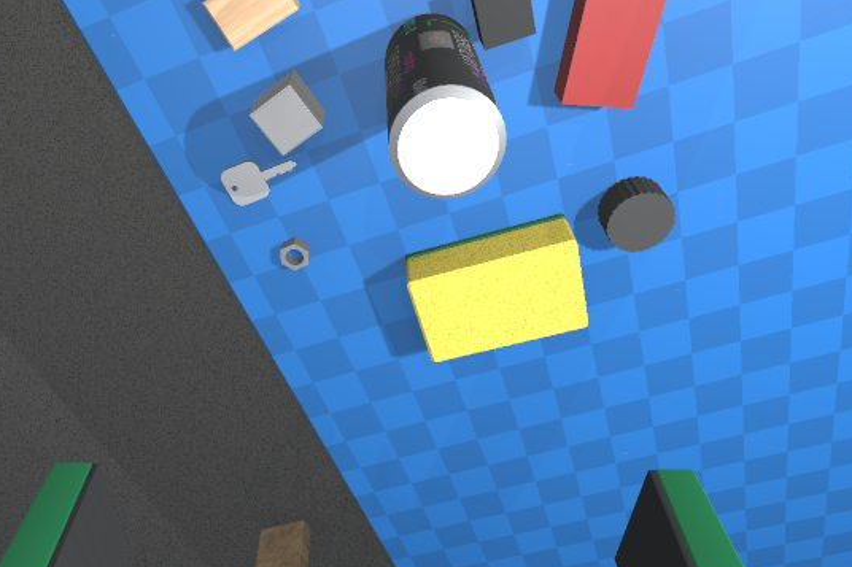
Operator question: is the nut near (298, 246) on the right of the gripper? True or false?

False.

Operator question: is the spot at (738, 59) on the right of the gripper? True or false?

True.

Operator question: is the cube near (288, 113) on the right of the gripper? True or false?

False.

Operator question: is the key near (251, 180) on the right of the gripper? True or false?

False.

Operator question: is the spot at (158, 96) on the right of the gripper? True or false?

False.

Operator question: is the block near (503, 8) on the right of the gripper? True or false?

True.

